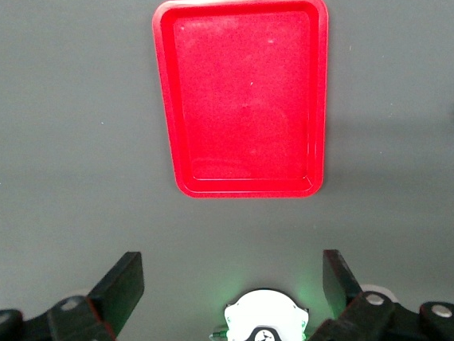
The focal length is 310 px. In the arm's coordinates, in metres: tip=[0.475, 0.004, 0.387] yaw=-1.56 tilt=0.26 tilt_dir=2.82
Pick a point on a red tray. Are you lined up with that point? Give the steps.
Red tray: pixel (243, 59)
Going straight down, the gripper lands at: (266, 114)
Offset right in the picture ~ -0.038 m
Offset up in the picture ~ 0.093 m
Picture right, in the arm's axes = (cos(yaw), sin(yaw)) = (cos(-1.56), sin(-1.56)) = (0.011, -1.000)
Picture up, in the arm's axes = (-sin(yaw), cos(yaw)) = (1.000, 0.011)
Move = offset right * picture right + offset up * picture up = -0.038 * (0.011, -1.000) + 0.093 * (1.000, 0.011) = (0.093, 0.039) m
New position = tip + move = (0.475, 0.004) + (0.093, 0.039) = (0.568, 0.043) m
Length of the move = sqrt(0.093**2 + 0.039**2) = 0.101 m
Lined up (within 0.02 m)? 0.101 >= 0.02, so no
